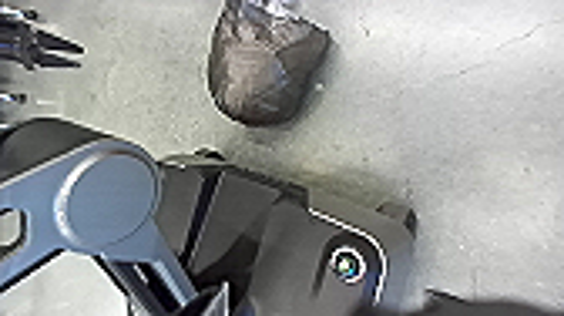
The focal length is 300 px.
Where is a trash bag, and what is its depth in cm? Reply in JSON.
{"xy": [270, 45], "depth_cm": 69.1}
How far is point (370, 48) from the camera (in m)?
0.760
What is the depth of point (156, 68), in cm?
121.4
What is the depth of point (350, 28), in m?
0.788
